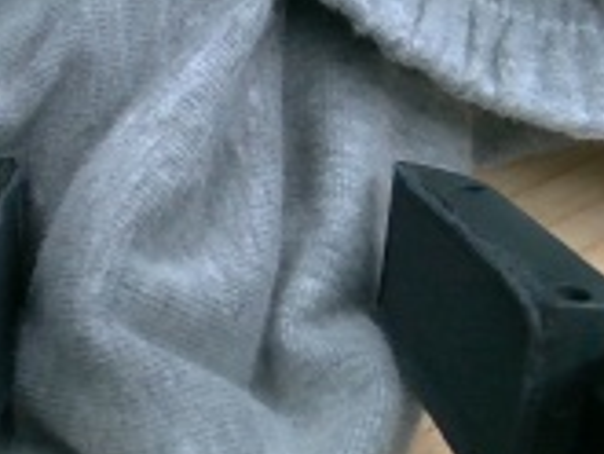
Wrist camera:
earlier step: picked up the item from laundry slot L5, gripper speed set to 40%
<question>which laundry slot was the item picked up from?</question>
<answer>slot L5</answer>
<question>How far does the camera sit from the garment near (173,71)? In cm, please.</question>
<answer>8.4</answer>
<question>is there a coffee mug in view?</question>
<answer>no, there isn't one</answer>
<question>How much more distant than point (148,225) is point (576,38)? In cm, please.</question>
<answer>3.5</answer>
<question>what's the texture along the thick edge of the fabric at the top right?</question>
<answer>ribbed, with raised ridges</answer>
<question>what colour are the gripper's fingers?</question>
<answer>the gripper's fingers are black.</answer>
